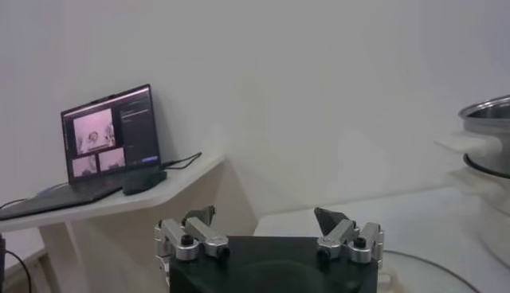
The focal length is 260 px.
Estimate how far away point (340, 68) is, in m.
0.667
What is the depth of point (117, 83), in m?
0.807
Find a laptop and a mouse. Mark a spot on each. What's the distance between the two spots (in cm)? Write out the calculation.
Laptop: at (108, 126), depth: about 79.4 cm
Mouse: at (142, 179), depth: about 50.9 cm
Gap in the image plane: about 25.9 cm
Depth gap = 79.4 - 50.9 = 28.5 cm
Distance = sqrt(gap in the image plane^2 + depth gap^2) = sqrt(25.9^2 + 28.5^2) = 38.5 cm
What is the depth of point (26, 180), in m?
0.948
